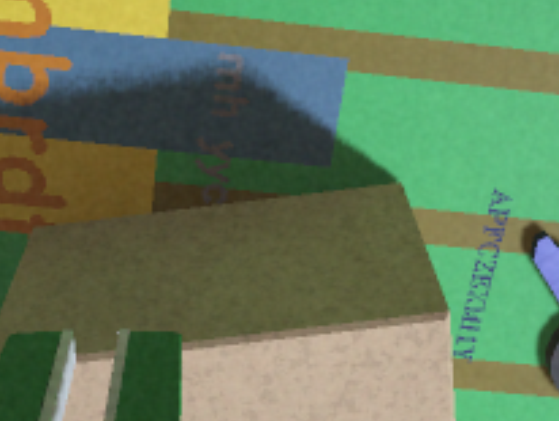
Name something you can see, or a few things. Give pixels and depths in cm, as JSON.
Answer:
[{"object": "box", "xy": [267, 389], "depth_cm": 13.7}]

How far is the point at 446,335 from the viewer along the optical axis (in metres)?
0.135

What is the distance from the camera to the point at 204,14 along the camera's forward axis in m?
0.157

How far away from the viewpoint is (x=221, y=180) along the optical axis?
0.558 ft

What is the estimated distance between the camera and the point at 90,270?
6.12 inches
